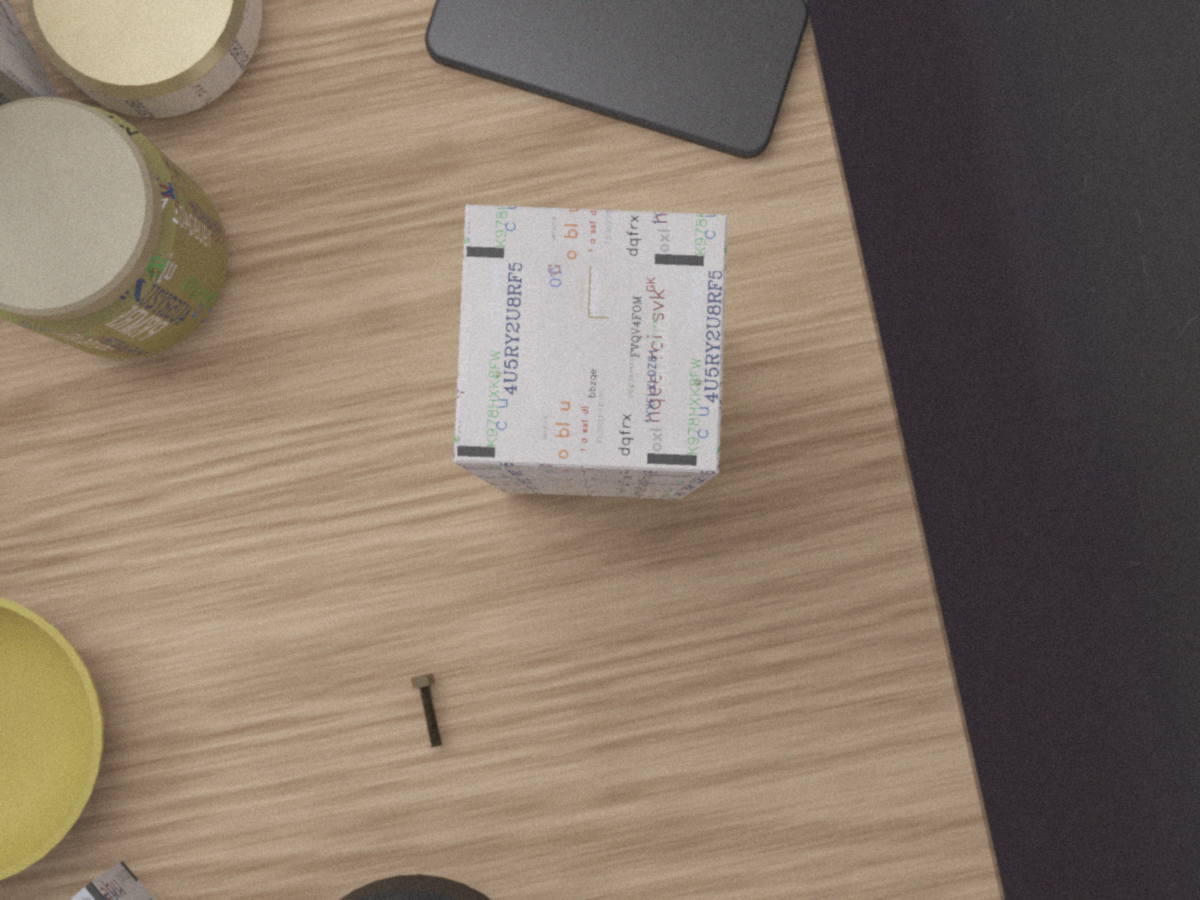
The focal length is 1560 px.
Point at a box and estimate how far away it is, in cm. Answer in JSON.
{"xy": [591, 350], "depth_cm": 41.1}
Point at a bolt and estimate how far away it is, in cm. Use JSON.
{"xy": [428, 706], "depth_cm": 60.3}
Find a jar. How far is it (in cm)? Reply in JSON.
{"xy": [101, 233], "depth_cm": 52.1}
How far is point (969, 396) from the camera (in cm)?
81.9
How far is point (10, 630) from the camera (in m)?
0.600
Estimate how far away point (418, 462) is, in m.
0.615
